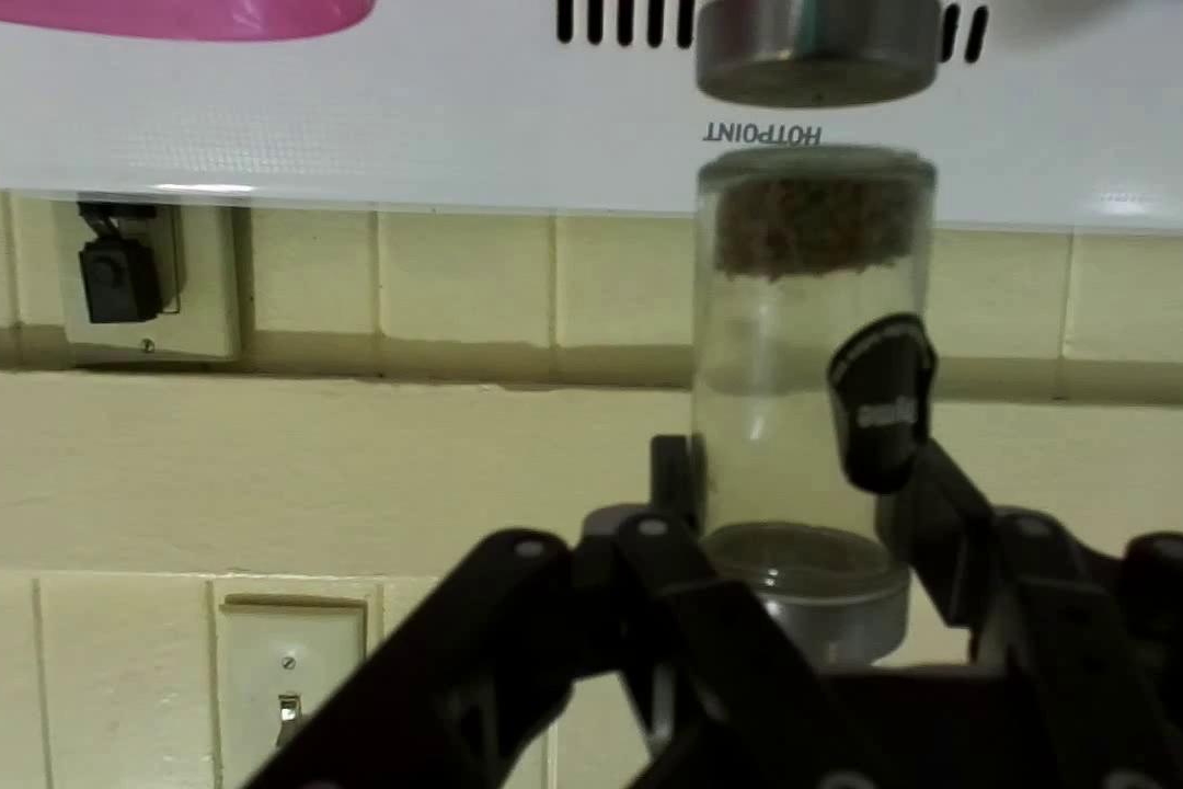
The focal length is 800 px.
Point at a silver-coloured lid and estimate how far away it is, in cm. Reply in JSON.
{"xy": [790, 53], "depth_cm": 13.5}
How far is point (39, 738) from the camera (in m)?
0.41
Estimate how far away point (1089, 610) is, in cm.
9.7
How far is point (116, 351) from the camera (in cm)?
37.5
